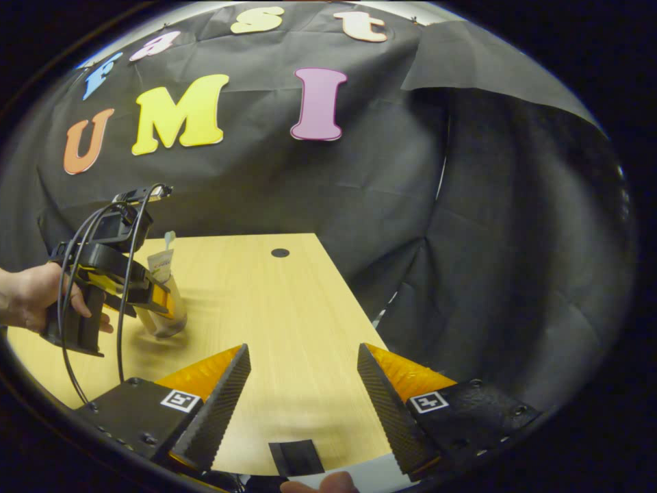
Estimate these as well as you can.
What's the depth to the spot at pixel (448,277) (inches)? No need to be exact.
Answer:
~26 inches.
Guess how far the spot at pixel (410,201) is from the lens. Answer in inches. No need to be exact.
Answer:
~29 inches.
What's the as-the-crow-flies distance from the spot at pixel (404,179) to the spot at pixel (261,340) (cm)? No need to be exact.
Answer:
~68 centimeters.
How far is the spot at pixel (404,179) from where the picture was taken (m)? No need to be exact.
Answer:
~0.69 meters.
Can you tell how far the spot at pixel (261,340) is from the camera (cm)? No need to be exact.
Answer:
~32 centimeters.
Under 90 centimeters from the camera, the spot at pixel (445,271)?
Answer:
Yes.
